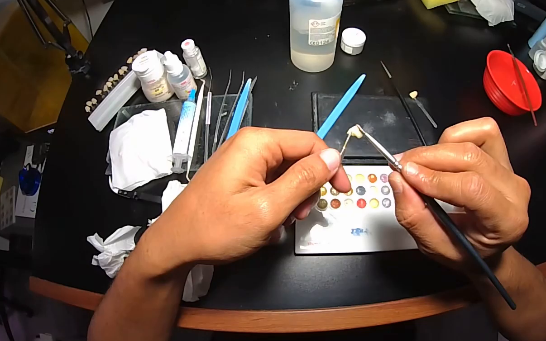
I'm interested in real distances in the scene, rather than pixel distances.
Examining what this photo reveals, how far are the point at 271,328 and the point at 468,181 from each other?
8.79 inches

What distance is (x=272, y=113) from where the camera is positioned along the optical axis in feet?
1.089

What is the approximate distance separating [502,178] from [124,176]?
1.213 ft

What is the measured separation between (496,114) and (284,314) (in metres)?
0.398

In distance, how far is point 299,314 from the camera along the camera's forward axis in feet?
0.820

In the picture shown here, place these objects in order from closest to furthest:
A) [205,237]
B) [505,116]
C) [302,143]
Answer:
1. [205,237]
2. [302,143]
3. [505,116]

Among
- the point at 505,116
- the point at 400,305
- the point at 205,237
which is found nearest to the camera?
the point at 205,237

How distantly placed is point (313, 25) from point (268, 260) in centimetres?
25.3

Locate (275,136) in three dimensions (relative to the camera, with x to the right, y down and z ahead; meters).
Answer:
(0.001, -0.021, 0.174)

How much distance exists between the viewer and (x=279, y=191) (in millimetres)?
155

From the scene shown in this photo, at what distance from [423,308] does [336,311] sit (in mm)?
95

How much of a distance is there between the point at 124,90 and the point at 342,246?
14.29 inches

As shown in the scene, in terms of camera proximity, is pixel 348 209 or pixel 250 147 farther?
pixel 348 209

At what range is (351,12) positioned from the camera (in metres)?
0.397

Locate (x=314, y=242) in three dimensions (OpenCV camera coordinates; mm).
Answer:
(41, 72, 268)

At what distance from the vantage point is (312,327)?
0.243 m

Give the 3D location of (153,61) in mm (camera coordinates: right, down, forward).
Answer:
(-150, -136, 304)

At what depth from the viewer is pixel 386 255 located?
0.259m

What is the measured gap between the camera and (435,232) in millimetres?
156

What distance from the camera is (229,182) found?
0.513 feet

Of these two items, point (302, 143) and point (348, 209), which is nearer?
point (302, 143)

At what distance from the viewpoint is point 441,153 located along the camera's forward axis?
146mm
